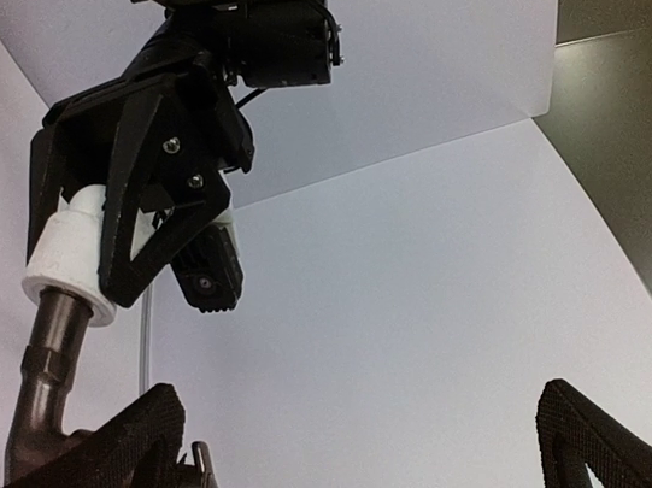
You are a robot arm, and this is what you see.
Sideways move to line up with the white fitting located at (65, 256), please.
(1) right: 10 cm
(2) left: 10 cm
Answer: 2
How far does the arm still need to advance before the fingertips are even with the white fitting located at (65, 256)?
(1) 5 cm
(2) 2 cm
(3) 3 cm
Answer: 3
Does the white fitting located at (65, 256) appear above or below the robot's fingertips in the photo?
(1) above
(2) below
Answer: 1
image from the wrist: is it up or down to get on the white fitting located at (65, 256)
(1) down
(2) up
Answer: 2
